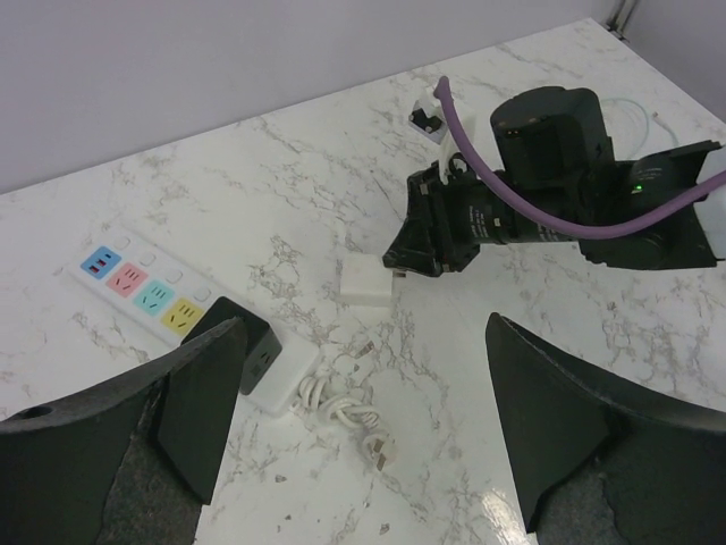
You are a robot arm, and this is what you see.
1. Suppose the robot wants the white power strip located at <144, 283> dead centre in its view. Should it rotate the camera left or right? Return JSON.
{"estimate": "left"}
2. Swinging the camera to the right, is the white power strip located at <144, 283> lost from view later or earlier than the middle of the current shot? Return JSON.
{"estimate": "earlier"}
